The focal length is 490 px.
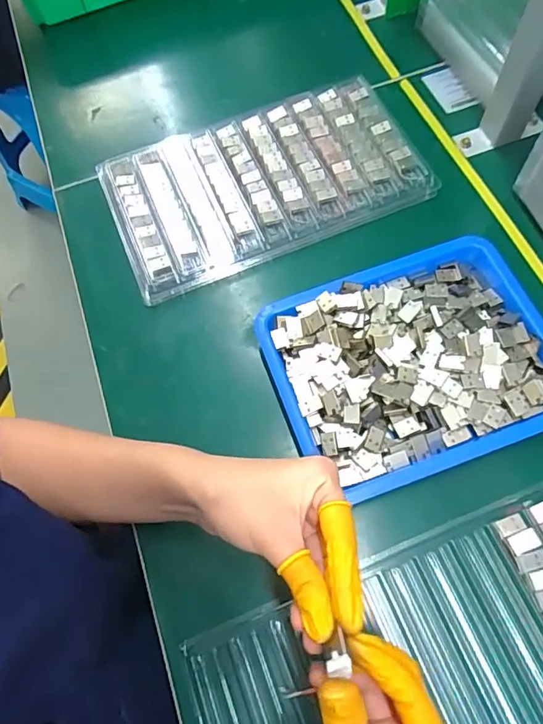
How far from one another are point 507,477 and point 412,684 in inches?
7.50

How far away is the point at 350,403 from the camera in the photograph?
0.370 m

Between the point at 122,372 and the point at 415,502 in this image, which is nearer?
the point at 415,502

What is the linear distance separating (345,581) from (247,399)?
0.681ft

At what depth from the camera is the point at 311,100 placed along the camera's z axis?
19.93 inches

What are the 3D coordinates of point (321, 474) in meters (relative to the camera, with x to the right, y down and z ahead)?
(0.028, 0.063, 0.274)

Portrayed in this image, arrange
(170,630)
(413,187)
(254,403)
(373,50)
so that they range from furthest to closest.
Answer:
(373,50), (413,187), (254,403), (170,630)

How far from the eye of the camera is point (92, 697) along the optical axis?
23.5 cm

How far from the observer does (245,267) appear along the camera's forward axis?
0.456 meters

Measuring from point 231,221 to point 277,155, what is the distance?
89 millimetres

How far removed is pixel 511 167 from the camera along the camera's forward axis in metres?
0.467

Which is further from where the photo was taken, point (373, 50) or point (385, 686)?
point (373, 50)

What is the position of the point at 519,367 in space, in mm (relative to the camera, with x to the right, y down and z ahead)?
(193, 4, 379)

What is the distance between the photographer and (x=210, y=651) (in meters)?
0.333

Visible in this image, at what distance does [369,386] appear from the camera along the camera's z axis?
14.79 inches

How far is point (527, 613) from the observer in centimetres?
32.9

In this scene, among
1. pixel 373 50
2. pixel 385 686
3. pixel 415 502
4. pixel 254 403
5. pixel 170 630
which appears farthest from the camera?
pixel 373 50

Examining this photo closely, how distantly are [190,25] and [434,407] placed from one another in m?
0.592

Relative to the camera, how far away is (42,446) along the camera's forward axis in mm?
341

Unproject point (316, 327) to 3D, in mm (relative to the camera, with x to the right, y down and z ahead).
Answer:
(36, -28, 395)

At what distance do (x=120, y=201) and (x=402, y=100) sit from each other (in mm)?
320

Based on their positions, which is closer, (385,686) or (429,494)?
(385,686)

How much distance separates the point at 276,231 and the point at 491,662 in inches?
14.78
